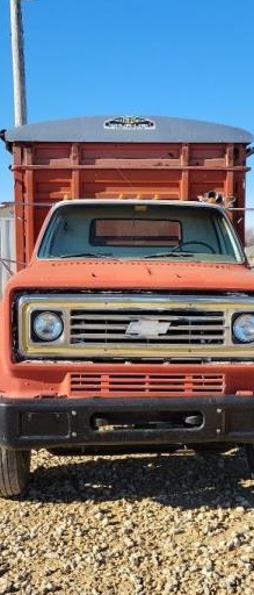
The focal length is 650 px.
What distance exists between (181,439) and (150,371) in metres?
0.43

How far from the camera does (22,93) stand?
11758 mm

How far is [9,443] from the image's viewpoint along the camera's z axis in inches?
140

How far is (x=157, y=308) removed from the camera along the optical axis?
359cm

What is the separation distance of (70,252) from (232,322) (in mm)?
1590

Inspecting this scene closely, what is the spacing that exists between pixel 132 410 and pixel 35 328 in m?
0.71

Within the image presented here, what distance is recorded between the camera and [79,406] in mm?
3519

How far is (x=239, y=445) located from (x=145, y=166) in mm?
3330

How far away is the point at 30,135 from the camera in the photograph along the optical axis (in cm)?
688

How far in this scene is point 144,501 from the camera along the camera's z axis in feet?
13.5

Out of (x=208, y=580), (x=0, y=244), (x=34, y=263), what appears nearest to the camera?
(x=208, y=580)

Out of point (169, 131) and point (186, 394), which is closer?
point (186, 394)

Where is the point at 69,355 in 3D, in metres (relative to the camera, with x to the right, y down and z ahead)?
(-0.32, 0.32, 3.59)

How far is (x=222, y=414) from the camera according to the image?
358cm

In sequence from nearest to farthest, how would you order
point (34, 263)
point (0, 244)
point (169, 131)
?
1. point (34, 263)
2. point (169, 131)
3. point (0, 244)

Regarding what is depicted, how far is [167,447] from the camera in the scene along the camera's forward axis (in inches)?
162

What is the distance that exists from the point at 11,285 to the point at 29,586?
155 centimetres

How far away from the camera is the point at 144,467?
4.73 m

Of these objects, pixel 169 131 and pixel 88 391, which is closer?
pixel 88 391

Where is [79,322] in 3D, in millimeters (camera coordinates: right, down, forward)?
(-263, 139, 3595)

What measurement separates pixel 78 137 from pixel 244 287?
3798mm

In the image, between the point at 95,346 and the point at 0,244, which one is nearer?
the point at 95,346

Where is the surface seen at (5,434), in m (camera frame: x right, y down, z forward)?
(-0.67, 0.75, 3.56)
